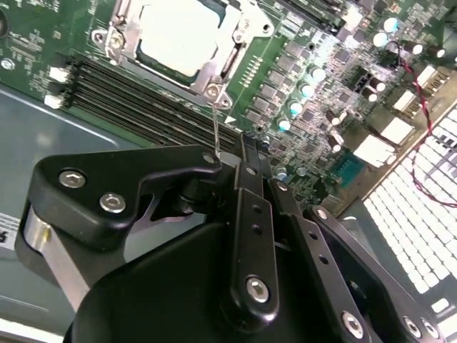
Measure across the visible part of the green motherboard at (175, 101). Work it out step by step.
True span ≈ 24.8 cm
Edges: (44, 101), (416, 101)
Apparent span = 416 − 44 = 372 px
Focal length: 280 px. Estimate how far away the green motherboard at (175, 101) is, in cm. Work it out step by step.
Distance = focal length × true span / apparent span = 280 × 24.8 / 372 = 18.7 cm
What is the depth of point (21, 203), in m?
0.140
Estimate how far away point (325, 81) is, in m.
0.196
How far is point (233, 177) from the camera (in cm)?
11.5
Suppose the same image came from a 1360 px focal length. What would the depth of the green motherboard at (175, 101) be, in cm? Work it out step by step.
Distance = focal length × true span / apparent span = 1360 × 24.8 / 372 = 90.7 cm
